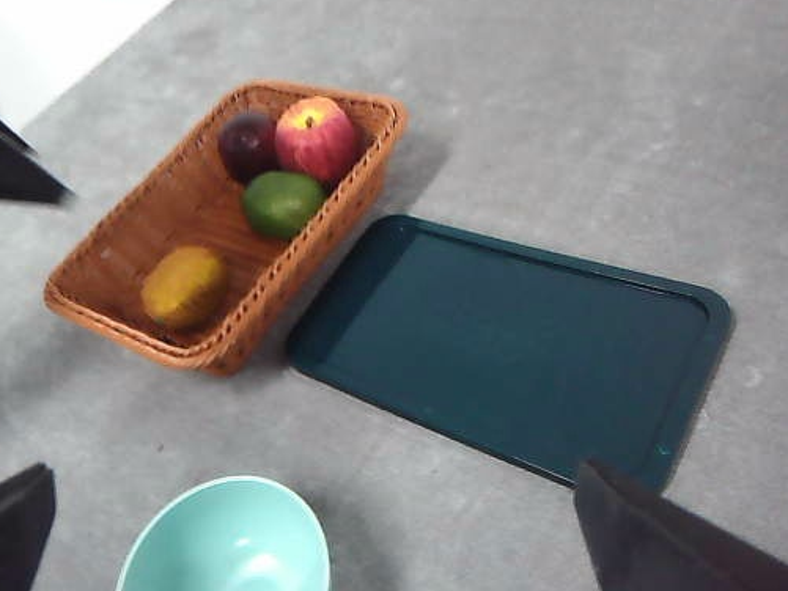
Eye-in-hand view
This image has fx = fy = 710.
the dark tray at (516, 338) L-R distance from jaws - 14 cm to the right
the dark tray at (516, 338) offset from fingertips along pointing direction - 34 cm
end effector centering move for the bowl at (222, 583) - 6 cm to the left and 23 cm down
gripper advance to level with the bowl at (222, 583) - 23 cm
